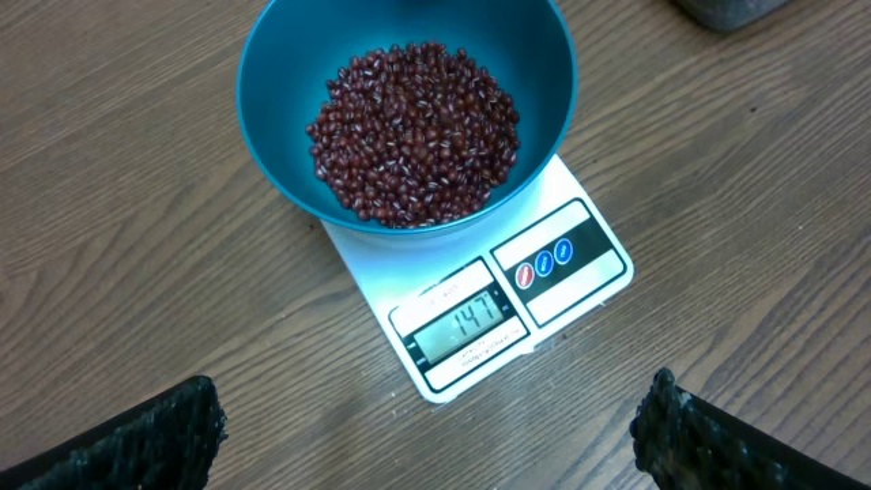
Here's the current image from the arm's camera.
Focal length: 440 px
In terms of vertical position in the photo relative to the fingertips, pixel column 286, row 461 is further down.
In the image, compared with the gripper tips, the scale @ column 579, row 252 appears higher.
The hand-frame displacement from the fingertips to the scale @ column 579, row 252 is 8.8 centimeters right, 5.2 centimeters down and 17.3 centimeters forward.
